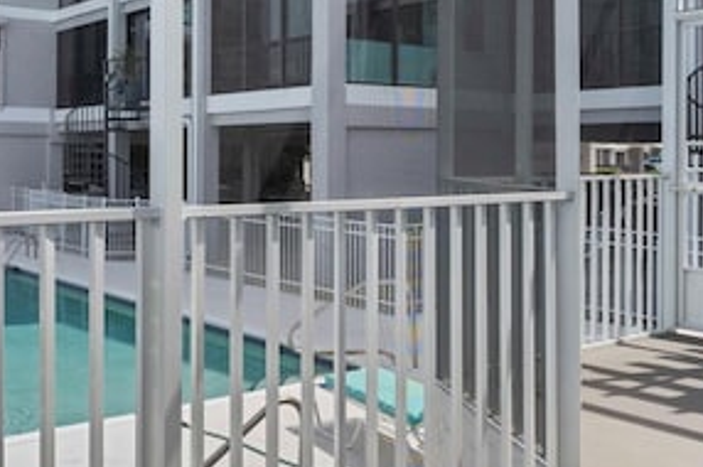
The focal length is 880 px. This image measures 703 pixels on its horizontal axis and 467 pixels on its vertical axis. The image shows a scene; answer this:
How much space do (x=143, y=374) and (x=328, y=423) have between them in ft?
7.90

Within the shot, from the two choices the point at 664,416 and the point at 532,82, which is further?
the point at 664,416

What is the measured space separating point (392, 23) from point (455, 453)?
8158 millimetres

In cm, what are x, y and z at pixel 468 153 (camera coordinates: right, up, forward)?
(44, 31, 343)

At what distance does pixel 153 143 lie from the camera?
195 centimetres

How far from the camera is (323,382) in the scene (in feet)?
16.3

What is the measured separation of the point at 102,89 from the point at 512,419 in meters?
12.3

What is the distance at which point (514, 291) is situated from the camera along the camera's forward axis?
9.84ft

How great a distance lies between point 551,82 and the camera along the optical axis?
294 cm

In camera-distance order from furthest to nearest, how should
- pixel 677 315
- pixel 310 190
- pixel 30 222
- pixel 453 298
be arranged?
pixel 310 190 → pixel 677 315 → pixel 453 298 → pixel 30 222

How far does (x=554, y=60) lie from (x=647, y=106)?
26.7 feet

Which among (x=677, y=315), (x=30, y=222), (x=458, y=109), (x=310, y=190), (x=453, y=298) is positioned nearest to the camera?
(x=30, y=222)

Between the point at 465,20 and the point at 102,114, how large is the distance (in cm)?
1159

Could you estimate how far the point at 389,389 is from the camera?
4.40 metres

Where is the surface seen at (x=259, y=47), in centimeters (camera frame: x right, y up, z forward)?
(-116, 233, 1079)

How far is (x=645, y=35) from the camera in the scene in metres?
10.9

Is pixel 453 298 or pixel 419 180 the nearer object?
pixel 453 298

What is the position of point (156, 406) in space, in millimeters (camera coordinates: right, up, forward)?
(-442, -386, 1983)

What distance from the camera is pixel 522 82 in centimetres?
306

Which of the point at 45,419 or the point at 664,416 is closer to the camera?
the point at 45,419

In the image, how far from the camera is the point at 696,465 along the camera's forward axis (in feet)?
10.8

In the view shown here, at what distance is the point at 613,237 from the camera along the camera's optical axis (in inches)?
214

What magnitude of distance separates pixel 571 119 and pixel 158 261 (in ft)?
5.08
